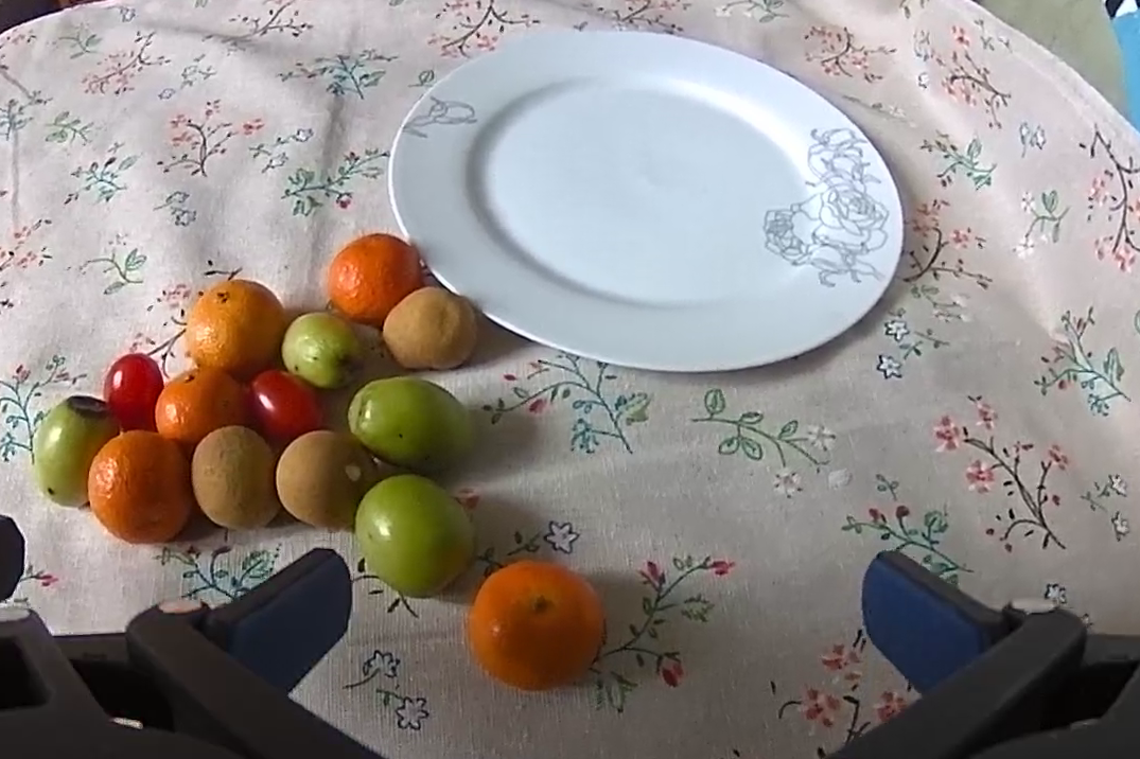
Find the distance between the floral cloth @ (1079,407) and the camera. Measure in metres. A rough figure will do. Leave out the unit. 0.26
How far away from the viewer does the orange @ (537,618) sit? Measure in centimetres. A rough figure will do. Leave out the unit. 18
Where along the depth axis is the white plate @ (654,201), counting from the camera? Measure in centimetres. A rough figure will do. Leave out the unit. 30
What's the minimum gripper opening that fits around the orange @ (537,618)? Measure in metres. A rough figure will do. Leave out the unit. 0.03
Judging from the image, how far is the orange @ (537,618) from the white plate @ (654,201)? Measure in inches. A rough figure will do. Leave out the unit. 7
